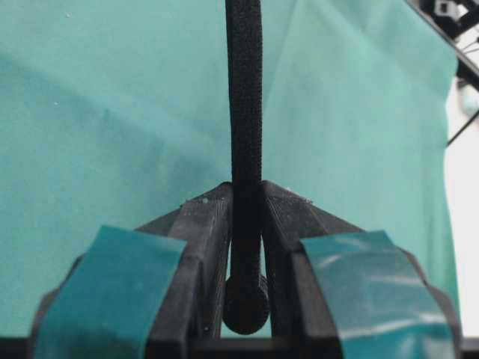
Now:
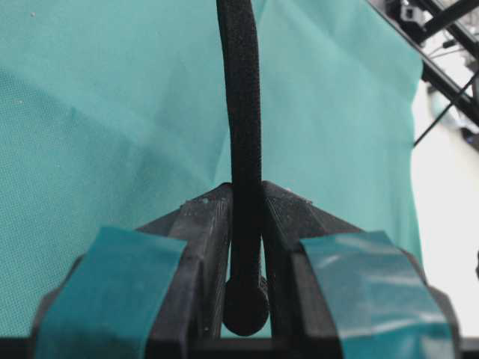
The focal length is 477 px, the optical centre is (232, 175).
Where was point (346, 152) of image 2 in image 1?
[378, 153]
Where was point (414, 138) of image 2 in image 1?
[448, 138]
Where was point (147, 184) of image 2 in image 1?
[179, 185]
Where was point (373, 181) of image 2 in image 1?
[405, 182]
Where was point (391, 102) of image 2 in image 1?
[424, 100]
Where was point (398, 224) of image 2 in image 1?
[431, 226]
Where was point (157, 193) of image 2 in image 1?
[189, 194]
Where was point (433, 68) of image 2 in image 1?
[468, 64]
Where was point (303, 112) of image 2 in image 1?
[335, 111]
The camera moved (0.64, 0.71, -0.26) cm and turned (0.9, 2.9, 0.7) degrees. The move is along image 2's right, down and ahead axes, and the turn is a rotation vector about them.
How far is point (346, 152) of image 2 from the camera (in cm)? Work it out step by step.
In image 1: (378, 153)
Lens distortion: small
With the camera's turn undone = (378, 153) rotated by (-0.9, -2.9, -0.7) degrees = (352, 159)
Parallax in y = 159 - 152 = 7 px, too small to triangulate
Depth by eye ≈ 54.9 cm
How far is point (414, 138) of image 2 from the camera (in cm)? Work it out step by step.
In image 1: (448, 138)
Lens distortion: small
With the camera's turn undone = (448, 138) rotated by (-0.9, -2.9, -0.7) degrees = (419, 144)
Parallax in y = 144 - 138 = 6 px, too small to triangulate
Depth by eye ≈ 66.7 cm
